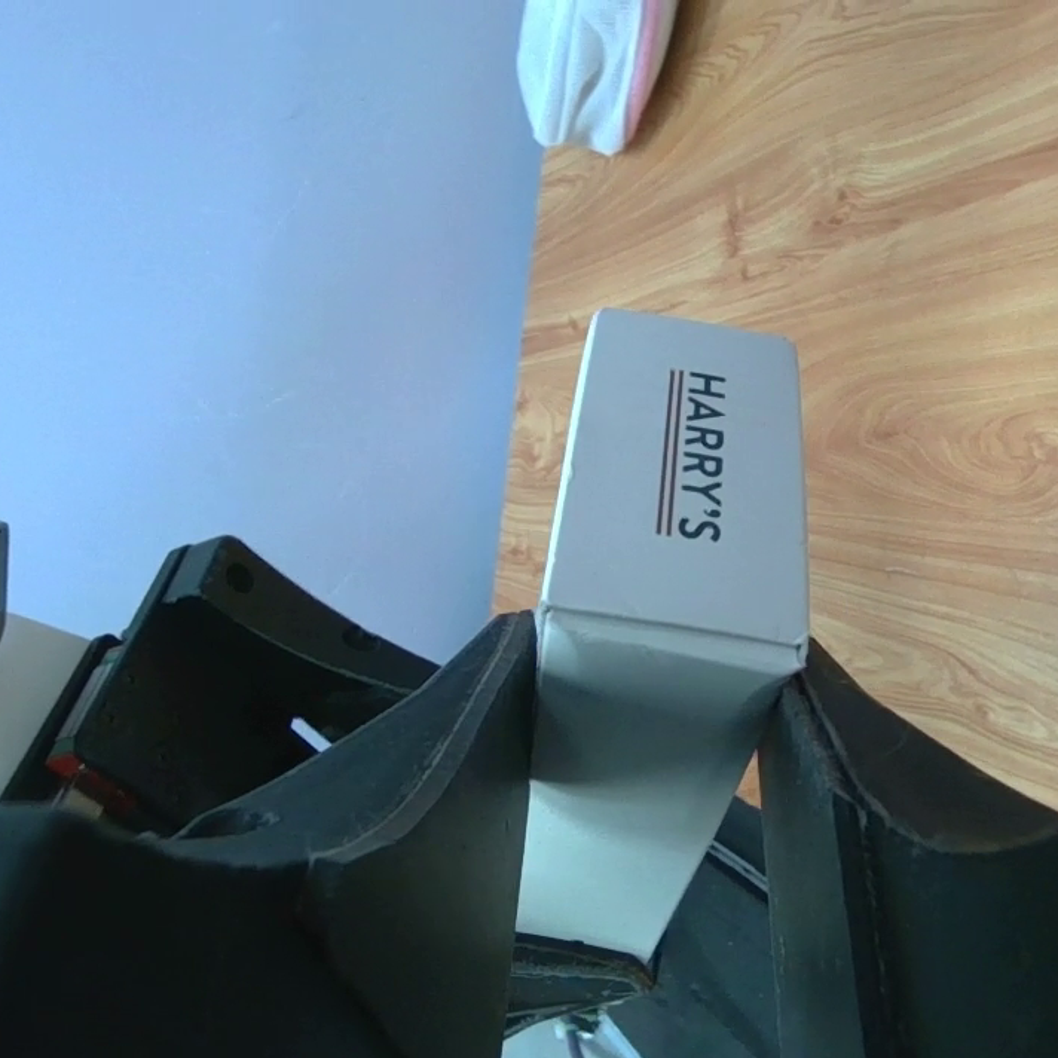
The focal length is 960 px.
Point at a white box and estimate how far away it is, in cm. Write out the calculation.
Pixel: (672, 614)
Opposite edges: (537, 616), (803, 664)
Span in pixels = √((803 - 537)² + (664 - 616)²) = 270 px
Actual span ≈ 3.2 cm
Depth = focal length × actual span / span in pixels = 960 × 3.2 / 270 = 11.4 cm
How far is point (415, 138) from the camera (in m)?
0.791
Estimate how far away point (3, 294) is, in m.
0.688
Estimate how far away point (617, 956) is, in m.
0.194
